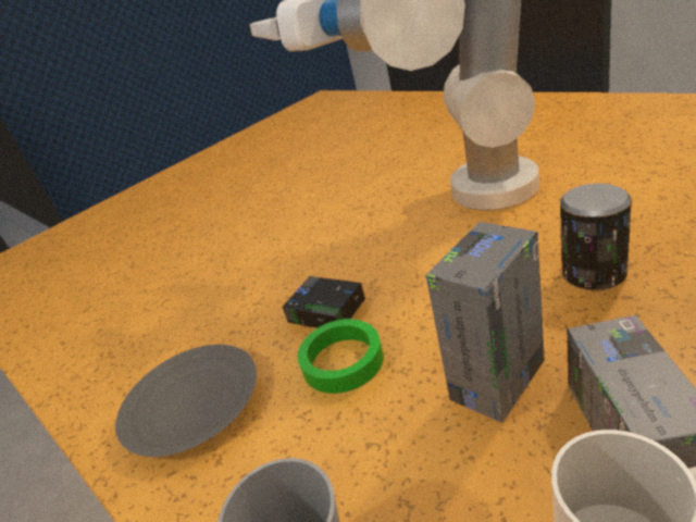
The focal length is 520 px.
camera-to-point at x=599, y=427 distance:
45.2cm
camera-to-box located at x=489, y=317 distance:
43.5cm
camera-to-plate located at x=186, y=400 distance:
63.2cm
